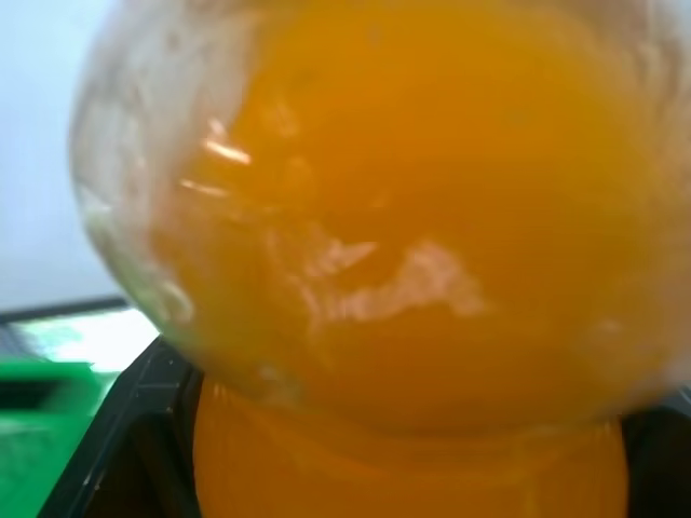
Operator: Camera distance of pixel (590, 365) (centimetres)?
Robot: approx. 8.5 cm
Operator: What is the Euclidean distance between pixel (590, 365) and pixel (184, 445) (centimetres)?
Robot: approx. 7.8 cm
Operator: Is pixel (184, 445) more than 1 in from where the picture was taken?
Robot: yep
